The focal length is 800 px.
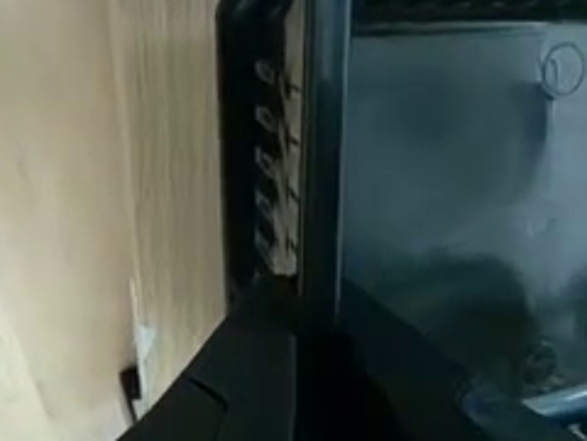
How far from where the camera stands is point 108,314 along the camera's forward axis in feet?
0.761

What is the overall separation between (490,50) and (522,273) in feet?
0.177

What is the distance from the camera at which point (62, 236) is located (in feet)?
0.728

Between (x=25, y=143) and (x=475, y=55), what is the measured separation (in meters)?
0.119

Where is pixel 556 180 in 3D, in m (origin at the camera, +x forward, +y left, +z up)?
(0.191, -0.061, 0.010)

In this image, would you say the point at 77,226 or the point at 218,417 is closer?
the point at 218,417

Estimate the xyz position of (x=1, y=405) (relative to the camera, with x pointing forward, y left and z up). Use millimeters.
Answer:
(229, 85, -53)

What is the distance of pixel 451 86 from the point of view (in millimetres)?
174

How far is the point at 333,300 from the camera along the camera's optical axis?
92mm

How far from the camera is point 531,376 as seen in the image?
0.202m

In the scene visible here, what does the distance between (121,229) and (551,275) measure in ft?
0.378

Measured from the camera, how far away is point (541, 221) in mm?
193

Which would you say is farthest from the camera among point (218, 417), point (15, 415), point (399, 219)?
point (15, 415)

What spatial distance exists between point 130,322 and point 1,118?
0.069m

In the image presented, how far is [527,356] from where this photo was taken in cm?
20.1

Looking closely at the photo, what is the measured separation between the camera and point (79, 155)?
21.8 centimetres

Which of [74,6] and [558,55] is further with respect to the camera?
[74,6]

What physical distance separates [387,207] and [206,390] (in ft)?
0.349

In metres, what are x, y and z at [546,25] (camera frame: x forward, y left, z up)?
(0.178, -0.055, 0.043)

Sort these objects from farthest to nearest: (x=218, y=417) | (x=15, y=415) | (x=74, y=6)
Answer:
1. (x=15, y=415)
2. (x=74, y=6)
3. (x=218, y=417)

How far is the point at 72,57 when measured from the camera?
0.211 metres

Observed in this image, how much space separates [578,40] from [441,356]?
0.413 ft

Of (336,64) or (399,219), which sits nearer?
(336,64)
